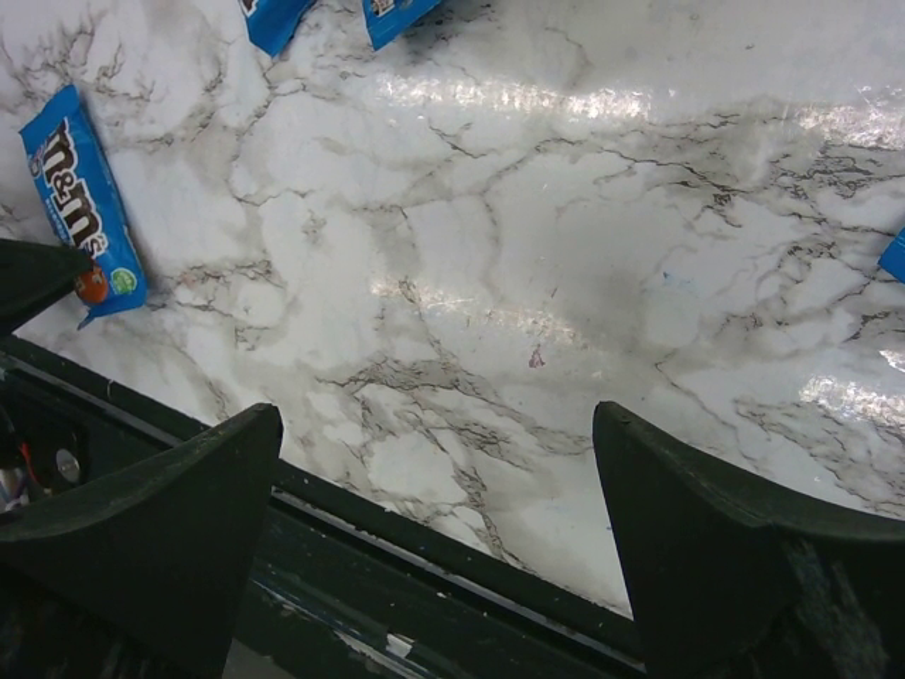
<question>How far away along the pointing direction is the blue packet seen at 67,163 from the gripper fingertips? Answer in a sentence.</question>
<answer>The blue packet seen at 67,163 lies ahead of the gripper tips, along the gripper axis, by 21.2 centimetres.</answer>
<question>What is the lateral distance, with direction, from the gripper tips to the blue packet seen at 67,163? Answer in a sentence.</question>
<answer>The sideways correction needed to align the end effector with the blue packet seen at 67,163 is 22.4 centimetres left.</answer>
